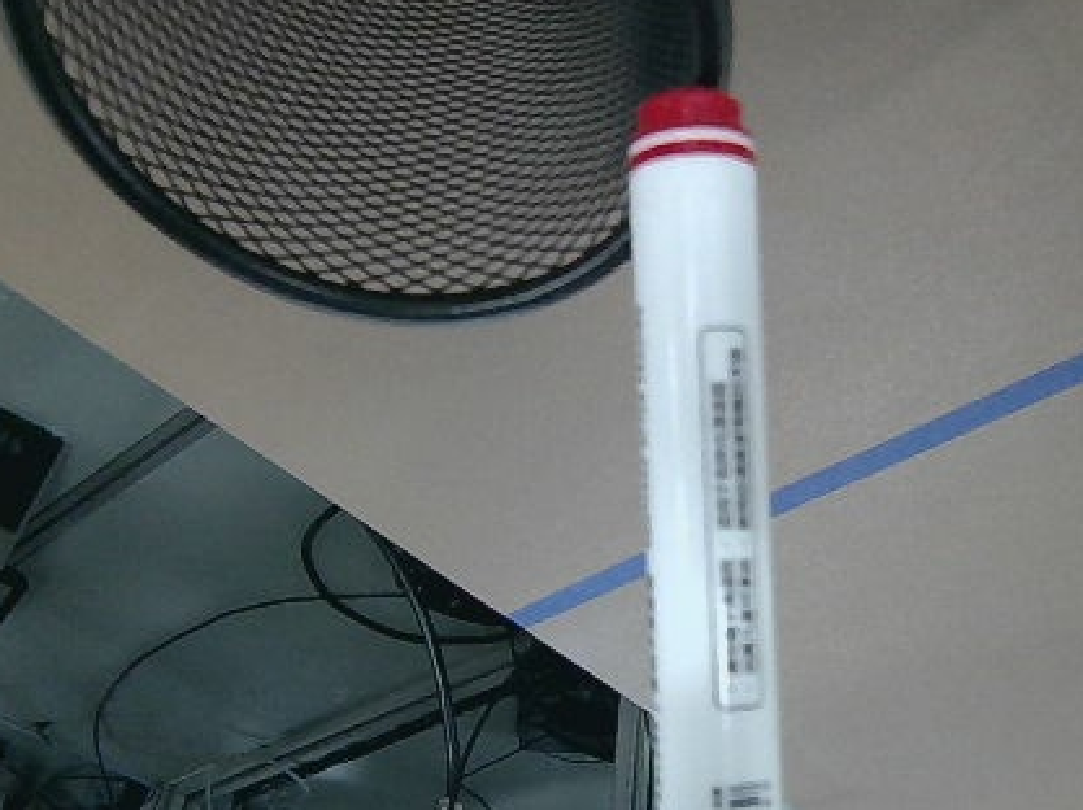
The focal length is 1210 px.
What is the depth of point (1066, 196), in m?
0.280
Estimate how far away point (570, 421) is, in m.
0.349
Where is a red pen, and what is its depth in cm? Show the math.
Location: (715, 606)
Endpoints: (651, 621), (771, 616)
Apparent size = √((771 - 651)² + (621 - 616)²) = 120 px
Real size ≈ 1.3 cm
Distance from the camera = focal length · real size / apparent size = 1210 · 1.3 / 120 = 13.1 cm
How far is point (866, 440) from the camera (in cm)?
34.8
